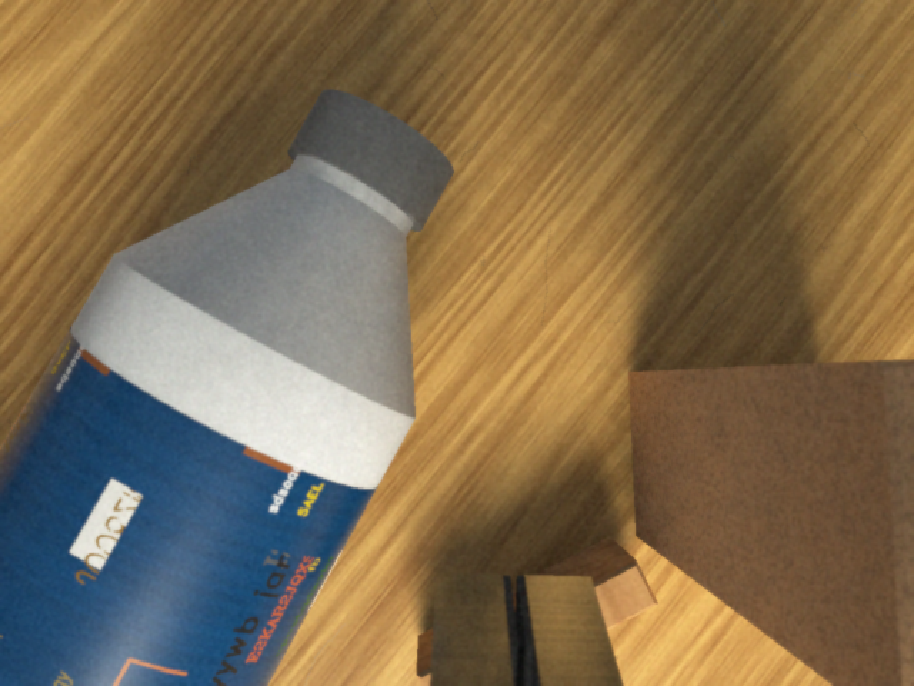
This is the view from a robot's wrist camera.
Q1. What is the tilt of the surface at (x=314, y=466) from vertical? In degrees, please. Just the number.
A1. 48

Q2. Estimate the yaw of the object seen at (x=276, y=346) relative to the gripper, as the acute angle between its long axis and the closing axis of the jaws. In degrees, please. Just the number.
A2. 63

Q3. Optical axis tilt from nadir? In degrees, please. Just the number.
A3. 3

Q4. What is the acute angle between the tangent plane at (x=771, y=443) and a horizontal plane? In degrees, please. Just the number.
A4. 90

